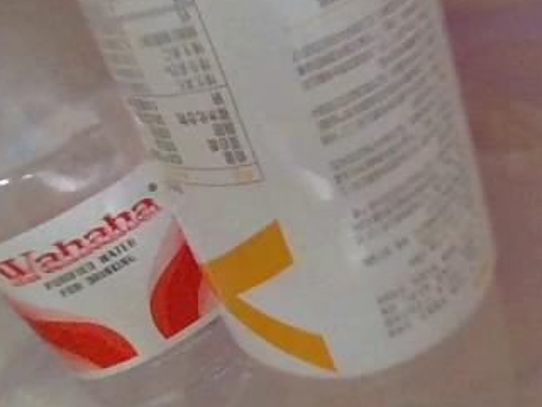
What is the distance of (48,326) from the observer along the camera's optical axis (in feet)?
0.56

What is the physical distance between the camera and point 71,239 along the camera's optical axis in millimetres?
160

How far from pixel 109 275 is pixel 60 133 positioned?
36mm

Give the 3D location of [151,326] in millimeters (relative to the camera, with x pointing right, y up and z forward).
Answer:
(-31, -31, 176)

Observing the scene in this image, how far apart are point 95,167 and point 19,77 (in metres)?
0.03

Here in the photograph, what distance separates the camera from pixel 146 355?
7.12 inches

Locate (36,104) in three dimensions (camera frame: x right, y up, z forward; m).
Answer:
(-0.055, 0.024, 0.158)

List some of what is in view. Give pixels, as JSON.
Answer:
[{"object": "white-capped clear bottle", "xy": [44, 241]}, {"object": "white-labelled bottle", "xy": [307, 105]}]

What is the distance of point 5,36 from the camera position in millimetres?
156

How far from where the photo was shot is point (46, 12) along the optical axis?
6.27 inches

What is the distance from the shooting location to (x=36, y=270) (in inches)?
6.36

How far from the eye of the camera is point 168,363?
185mm

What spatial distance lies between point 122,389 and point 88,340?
21mm

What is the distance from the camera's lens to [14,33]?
0.513 feet

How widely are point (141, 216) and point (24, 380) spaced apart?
0.473 feet
